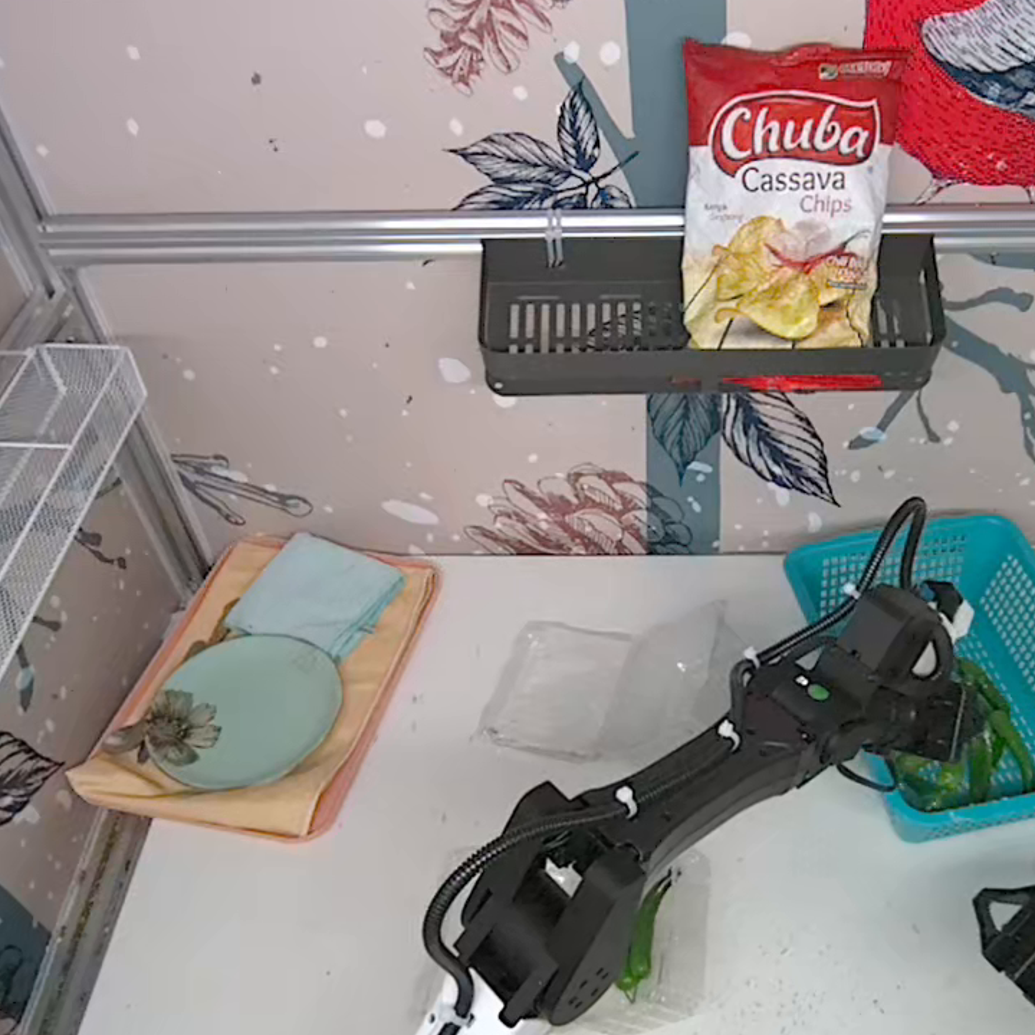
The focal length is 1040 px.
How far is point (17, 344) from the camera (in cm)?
90.8
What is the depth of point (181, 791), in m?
1.01
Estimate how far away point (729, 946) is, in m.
0.93
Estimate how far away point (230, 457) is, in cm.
116.4
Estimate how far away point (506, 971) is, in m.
0.64
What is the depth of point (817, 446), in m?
1.17
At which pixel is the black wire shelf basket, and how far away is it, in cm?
(554, 324), 94.9 cm
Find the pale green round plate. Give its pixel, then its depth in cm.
(275, 702), 108.6 cm
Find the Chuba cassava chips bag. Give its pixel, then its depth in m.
(784, 243), 0.874 m
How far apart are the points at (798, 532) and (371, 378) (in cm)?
51.7
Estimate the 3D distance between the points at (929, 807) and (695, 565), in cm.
46.2
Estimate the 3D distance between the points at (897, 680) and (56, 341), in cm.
79.4
